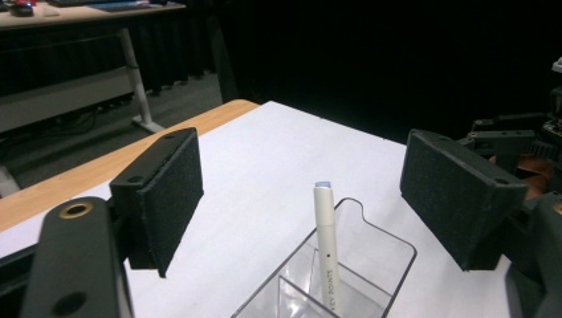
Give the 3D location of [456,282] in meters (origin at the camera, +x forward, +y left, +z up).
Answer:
(0.275, -0.169, -0.119)

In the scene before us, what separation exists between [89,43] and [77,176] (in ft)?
5.670

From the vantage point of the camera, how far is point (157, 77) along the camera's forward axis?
2.239 metres

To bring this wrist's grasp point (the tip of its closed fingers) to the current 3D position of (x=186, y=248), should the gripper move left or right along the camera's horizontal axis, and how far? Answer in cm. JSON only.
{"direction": "left", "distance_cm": 11.1}

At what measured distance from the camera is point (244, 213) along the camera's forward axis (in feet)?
1.139

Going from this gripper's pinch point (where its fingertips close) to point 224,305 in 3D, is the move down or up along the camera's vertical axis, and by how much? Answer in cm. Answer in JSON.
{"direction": "down", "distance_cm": 12.8}

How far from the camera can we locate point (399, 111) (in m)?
0.707

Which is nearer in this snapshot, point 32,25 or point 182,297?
point 182,297

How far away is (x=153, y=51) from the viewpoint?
213.5cm

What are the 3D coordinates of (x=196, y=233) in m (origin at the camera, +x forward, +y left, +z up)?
(0.321, 0.094, -0.083)

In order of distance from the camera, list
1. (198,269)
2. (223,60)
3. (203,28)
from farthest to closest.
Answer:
(203,28), (223,60), (198,269)

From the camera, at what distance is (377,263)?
23.4cm

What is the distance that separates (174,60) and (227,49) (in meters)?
1.061

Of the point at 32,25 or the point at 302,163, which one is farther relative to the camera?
the point at 32,25

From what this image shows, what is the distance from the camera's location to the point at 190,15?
1.264m

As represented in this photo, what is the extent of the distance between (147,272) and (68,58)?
75.27 inches

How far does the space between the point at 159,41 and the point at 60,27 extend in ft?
4.138

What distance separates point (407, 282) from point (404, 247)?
9.4 cm

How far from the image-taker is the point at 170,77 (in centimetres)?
233.0

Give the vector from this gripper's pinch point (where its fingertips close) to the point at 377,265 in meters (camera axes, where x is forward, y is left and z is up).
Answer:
(0.125, -0.069, -0.086)

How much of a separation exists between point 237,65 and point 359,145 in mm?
989

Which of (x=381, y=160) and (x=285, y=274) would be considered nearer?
(x=285, y=274)

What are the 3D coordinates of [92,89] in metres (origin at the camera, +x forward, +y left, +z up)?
(1.565, 1.036, 0.383)

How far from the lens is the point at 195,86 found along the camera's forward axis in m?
2.449

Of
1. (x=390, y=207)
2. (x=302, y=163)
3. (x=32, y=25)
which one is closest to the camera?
(x=390, y=207)

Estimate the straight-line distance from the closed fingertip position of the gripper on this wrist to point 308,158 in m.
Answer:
0.335

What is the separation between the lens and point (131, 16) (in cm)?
110.5
